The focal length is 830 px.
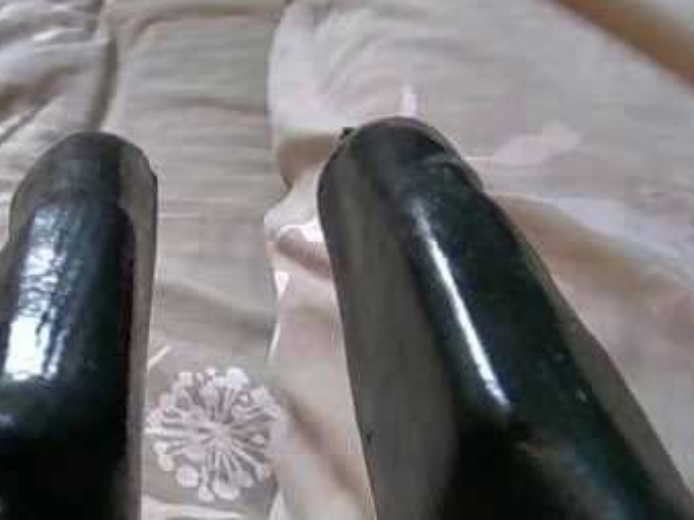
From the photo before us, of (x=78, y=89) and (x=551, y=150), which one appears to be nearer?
(x=551, y=150)

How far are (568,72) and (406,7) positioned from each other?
0.259 ft

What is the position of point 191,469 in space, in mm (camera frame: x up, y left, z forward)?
(-89, 67, 338)

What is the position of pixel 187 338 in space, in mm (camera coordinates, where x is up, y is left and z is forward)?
(-37, 76, 376)

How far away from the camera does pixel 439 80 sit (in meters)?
0.32

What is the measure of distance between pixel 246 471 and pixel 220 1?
0.31 m

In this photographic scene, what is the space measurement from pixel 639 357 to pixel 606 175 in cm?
6.8

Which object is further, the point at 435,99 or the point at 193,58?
the point at 193,58

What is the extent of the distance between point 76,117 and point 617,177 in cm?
31.7

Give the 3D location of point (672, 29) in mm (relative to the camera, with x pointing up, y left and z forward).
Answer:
(83, -116, 319)

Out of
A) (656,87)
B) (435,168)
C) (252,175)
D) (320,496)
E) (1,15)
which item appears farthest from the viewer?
(1,15)

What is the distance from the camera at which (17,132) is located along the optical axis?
46.1 cm

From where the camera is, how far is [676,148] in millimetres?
288

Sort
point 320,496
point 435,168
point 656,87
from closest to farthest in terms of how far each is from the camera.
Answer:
point 435,168, point 320,496, point 656,87

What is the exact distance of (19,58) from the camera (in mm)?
494

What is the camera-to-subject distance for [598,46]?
1.053 feet

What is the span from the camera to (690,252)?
264mm

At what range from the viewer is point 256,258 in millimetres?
403

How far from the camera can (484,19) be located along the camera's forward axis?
34.0cm

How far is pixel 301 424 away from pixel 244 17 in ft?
1.03

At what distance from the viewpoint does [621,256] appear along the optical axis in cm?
26.4

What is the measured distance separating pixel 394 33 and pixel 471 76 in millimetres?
46

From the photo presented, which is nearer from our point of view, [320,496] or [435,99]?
[320,496]
